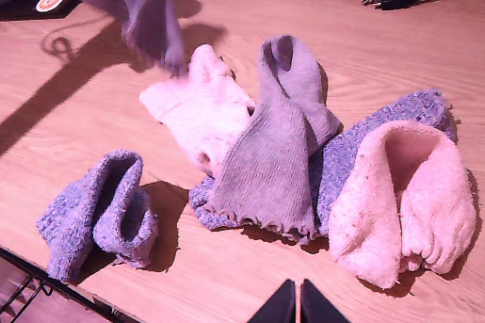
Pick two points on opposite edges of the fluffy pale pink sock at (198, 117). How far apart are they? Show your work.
True span ~ 8.7 cm
Endpoints: (175, 137), (237, 84)
Span in pixels = sqrt((237 - 175)**2 + (137 - 84)**2) = 82 px
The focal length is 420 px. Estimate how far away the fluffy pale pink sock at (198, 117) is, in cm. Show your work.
Depth = focal length * true span / span in pixels = 420 * 8.7 / 82 = 44.6 cm
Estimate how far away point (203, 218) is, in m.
0.34
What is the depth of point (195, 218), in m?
0.37
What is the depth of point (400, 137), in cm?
29.0
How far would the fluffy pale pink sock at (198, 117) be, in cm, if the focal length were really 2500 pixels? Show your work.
Depth = focal length * true span / span in pixels = 2500 * 8.7 / 82 = 265.2 cm
